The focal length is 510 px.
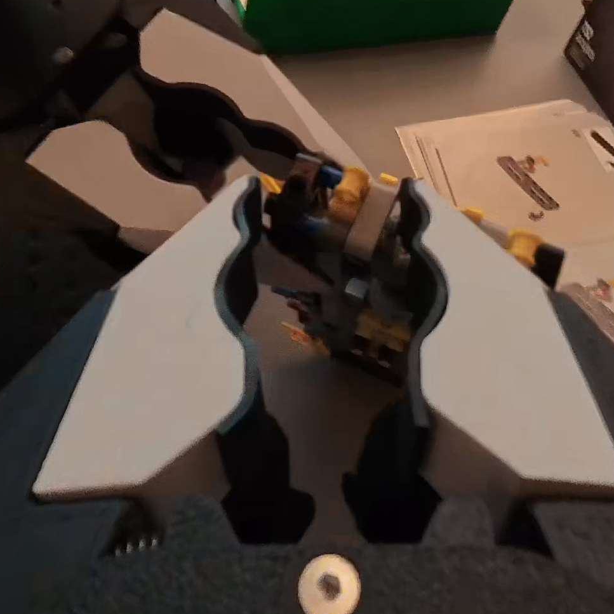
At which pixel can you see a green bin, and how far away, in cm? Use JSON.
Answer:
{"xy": [388, 16], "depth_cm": 46.8}

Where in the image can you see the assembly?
(355,307)

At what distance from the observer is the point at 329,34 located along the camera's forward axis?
480 mm

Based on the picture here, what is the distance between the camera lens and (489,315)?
86mm

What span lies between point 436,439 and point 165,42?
156 millimetres

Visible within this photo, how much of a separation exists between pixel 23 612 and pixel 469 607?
0.042 metres

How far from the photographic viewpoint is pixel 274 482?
1.102 feet

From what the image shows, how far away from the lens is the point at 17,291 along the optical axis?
361 mm

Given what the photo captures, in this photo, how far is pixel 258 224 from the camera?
0.422ft

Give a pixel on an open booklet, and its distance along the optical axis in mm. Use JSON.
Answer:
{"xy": [553, 207], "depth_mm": 422}

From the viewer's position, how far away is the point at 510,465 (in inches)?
2.60

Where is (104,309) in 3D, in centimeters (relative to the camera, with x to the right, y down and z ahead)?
(-3.5, -0.1, 9.2)

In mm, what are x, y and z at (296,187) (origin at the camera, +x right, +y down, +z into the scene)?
(-2, -35, 144)

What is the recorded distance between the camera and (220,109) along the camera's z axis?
167mm

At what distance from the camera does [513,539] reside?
0.069m
